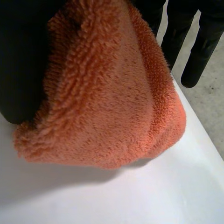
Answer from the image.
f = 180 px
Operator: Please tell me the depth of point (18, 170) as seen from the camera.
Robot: 9.8 centimetres
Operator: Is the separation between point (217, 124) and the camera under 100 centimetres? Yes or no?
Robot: Yes
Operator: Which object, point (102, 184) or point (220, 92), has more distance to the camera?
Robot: Point (220, 92)
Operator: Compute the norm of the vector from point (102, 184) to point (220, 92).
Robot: 49.4 centimetres
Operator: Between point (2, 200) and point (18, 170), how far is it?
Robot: 1.6 centimetres
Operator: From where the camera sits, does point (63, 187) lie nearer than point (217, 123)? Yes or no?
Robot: Yes
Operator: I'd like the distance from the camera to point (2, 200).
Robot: 8.7 centimetres
